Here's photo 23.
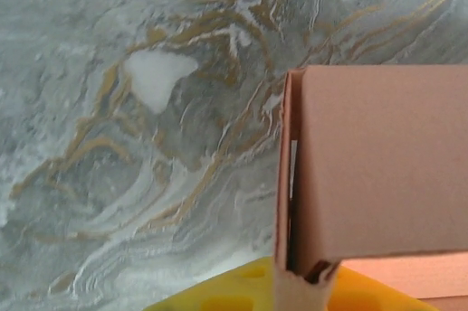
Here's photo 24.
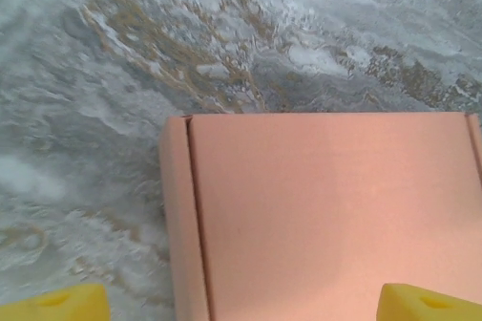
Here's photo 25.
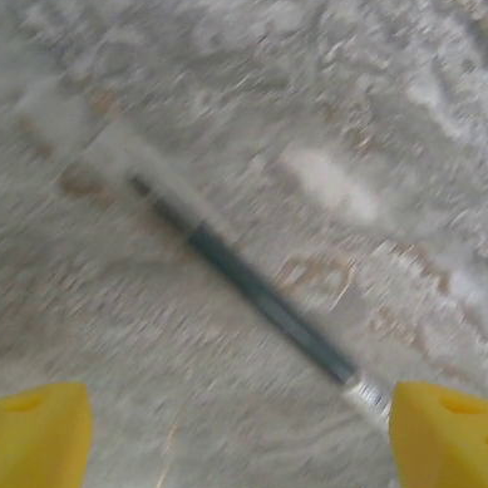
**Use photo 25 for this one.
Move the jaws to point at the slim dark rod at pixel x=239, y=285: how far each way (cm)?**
0.0 centimetres left / 0.6 centimetres up

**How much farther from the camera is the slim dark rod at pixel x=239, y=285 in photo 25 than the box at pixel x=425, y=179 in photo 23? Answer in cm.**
7.1 centimetres

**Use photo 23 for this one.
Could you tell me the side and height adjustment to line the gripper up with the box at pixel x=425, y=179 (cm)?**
1.9 centimetres right / 4.6 centimetres up

